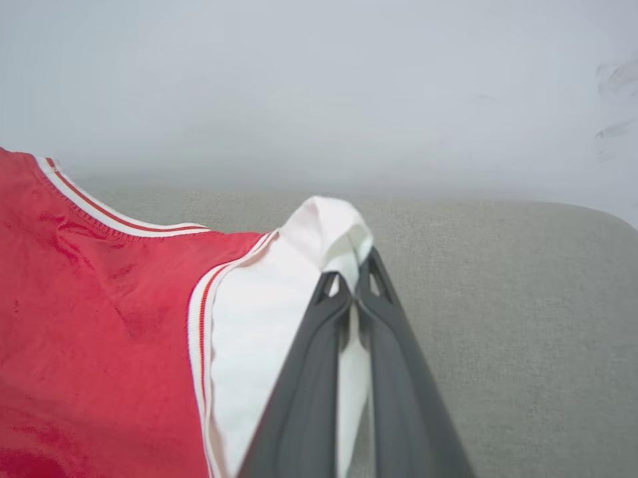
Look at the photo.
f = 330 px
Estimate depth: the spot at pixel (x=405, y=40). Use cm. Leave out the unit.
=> 43.4
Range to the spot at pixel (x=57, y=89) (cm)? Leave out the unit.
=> 60.3
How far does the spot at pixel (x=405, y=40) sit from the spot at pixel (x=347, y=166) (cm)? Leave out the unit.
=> 23.0
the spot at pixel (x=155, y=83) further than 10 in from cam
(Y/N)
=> Y
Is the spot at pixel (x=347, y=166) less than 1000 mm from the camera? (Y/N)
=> Y
